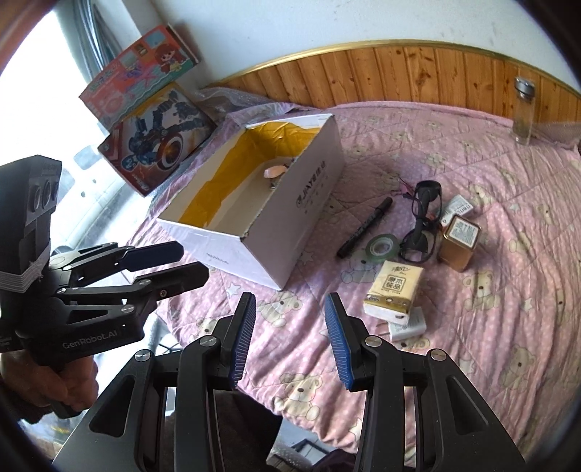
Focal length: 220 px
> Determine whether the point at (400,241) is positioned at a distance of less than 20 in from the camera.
Yes.
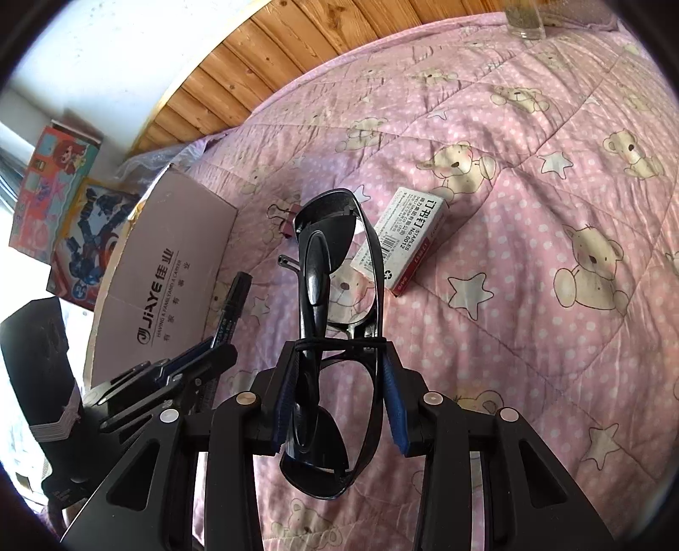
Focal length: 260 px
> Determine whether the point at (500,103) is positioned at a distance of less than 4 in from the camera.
No.
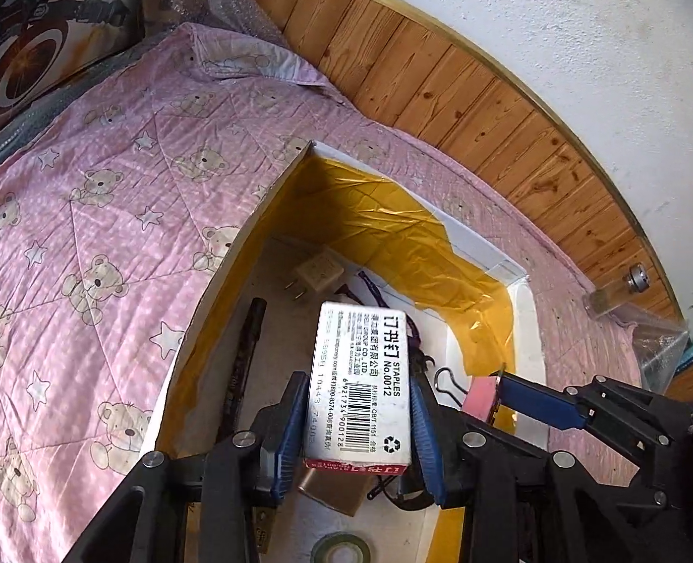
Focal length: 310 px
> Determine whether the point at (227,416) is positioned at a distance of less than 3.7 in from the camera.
No.
